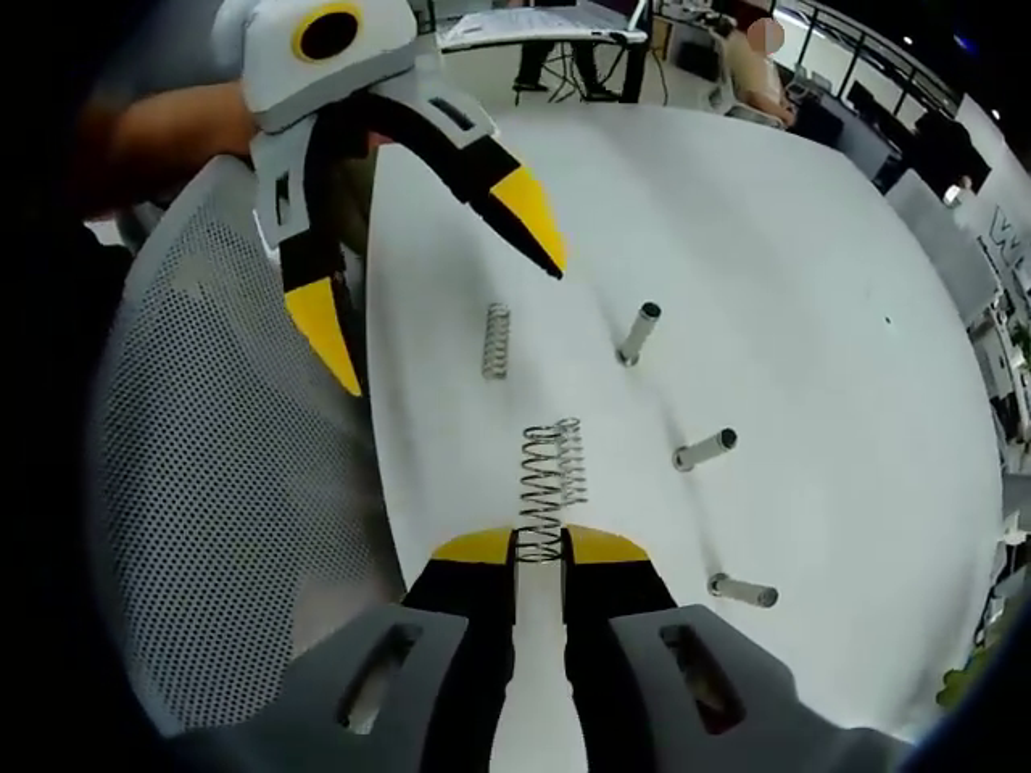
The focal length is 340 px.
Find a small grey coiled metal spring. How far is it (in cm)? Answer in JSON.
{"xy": [553, 482], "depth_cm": 19.8}
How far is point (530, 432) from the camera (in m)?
0.21
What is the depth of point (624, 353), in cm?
22.3
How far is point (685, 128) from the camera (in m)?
0.41
